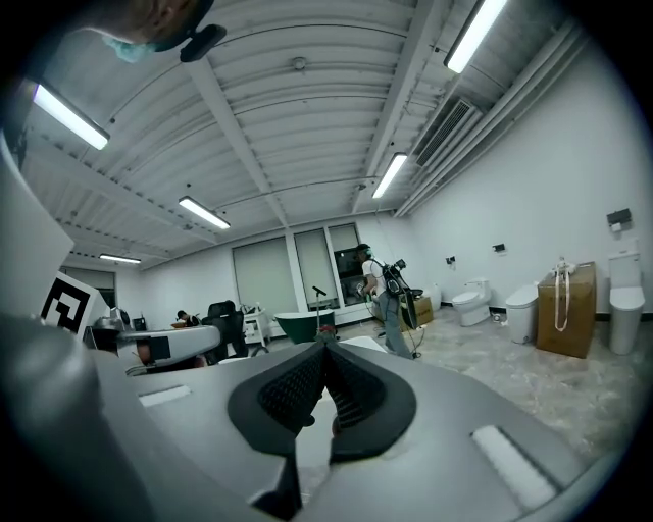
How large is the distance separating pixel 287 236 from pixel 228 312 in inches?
94.94

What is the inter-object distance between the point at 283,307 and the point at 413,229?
12.403 ft

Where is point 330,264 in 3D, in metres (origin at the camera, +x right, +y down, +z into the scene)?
(0.079, 0.035, 3.767)

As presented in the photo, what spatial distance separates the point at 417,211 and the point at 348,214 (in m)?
1.690

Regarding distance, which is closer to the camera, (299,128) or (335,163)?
(299,128)

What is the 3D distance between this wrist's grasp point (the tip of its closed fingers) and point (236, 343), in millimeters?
2039

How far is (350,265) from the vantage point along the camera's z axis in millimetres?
3746

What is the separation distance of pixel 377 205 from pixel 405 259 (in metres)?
1.505

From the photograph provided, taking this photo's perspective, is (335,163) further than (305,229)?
No

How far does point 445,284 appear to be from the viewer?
110.25 inches

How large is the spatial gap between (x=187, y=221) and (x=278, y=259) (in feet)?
7.041

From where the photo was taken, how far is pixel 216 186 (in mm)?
1816

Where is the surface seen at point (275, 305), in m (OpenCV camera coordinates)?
(-1.216, 1.010, 3.494)

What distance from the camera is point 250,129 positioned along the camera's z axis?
1215 millimetres

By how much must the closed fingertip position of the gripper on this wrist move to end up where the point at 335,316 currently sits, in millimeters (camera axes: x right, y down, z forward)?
(201, 1198, 3362)

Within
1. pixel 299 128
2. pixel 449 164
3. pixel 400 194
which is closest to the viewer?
pixel 299 128

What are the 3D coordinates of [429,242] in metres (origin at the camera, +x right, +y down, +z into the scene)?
(2.332, -0.482, 3.104)

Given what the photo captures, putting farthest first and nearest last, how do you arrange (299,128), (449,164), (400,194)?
(400,194) > (449,164) > (299,128)

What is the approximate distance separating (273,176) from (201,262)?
3.231 m

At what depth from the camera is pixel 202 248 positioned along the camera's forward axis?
328.3 cm

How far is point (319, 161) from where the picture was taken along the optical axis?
1.960 metres

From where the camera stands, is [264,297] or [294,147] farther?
[264,297]

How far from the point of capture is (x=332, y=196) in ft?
9.747

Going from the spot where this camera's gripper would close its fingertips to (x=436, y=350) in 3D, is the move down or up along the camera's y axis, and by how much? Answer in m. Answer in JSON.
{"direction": "down", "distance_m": 0.988}

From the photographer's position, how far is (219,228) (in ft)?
9.927

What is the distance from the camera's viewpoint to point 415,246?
3574 millimetres

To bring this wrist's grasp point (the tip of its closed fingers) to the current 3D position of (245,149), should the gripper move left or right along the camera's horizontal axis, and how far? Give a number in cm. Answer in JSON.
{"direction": "left", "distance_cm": 90.4}
